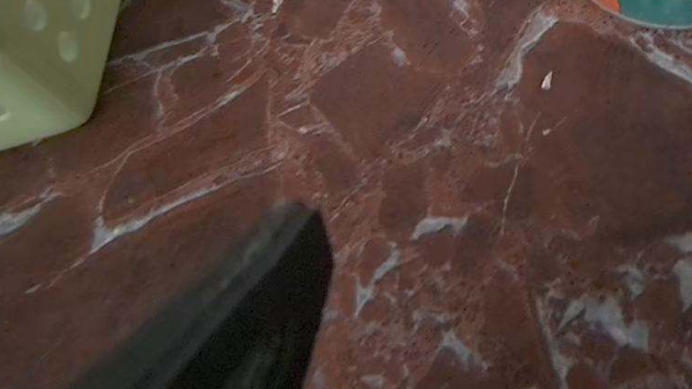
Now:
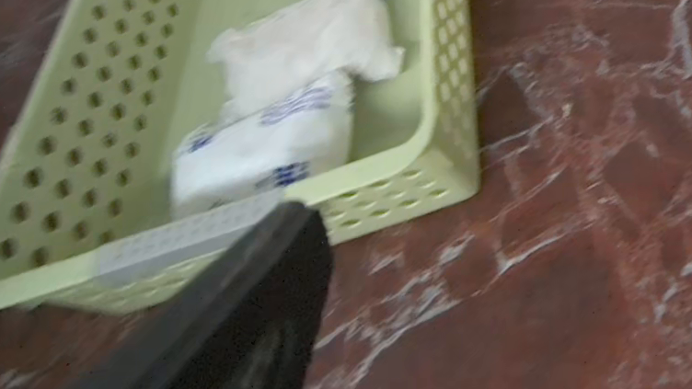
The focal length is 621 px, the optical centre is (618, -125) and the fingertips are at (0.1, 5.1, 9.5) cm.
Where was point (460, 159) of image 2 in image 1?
[38, 54]
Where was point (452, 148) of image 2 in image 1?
[11, 27]
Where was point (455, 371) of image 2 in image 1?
out of view
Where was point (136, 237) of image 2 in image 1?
out of view
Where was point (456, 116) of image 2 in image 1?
out of view
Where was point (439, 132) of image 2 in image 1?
out of view
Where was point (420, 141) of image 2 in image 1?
out of view
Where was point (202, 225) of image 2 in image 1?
out of view
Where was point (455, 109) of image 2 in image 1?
out of view
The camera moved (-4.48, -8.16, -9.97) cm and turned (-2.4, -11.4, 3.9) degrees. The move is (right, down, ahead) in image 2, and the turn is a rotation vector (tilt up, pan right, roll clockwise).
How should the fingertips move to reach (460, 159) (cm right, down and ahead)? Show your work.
Same point in image 1: (38, 54)
Lens distortion: small
With the camera's turn undone = (38, 54) rotated by (2.4, 11.4, -3.9) degrees = (250, 33)
Shift in x = 250 - 460 = -210 px
Pixels from centre = 250 - 618 = -368 px
Depth = (focal length * move right - pixels from centre * move ahead) / shift = (621 * (-4.48) - (-368) * (-9.97)) / (-210) = (-2782.08 - 3668.96) / (-210) = -6451.04 / (-210) = 30.7 cm
Right of the camera ~ -7.8 cm
Down from the camera ~ 13.1 cm
From the fingertips = (right, down, depth) - fingertips = (-7.8, 13.1, 30.7) - (0.1, 5.1, 9.5) = (-7.9, 8.0, 21.2) cm
Is that point where the fingertips would close? no
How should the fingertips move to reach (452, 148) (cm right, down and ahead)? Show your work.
Same point in image 1: (11, 27)
Lens distortion: small
With the camera's turn undone = (11, 27) rotated by (2.4, 11.4, -3.9) degrees = (228, 10)
Shift in x = 228 - 452 = -224 px
Pixels from centre = 228 - 618 = -390 px
Depth = (focal length * move right - pixels from centre * move ahead) / shift = (621 * (-4.48) - (-390) * (-9.97)) / (-224) = (-2782.08 - 3888.3) / (-224) = -6670.38 / (-224) = 29.8 cm
Right of the camera ~ -8.0 cm
Down from the camera ~ 12.2 cm
From the fingertips = (right, down, depth) - fingertips = (-8.0, 12.2, 29.8) - (0.1, 5.1, 9.5) = (-8.1, 7.1, 20.3) cm
Is that point where the fingertips would close? no
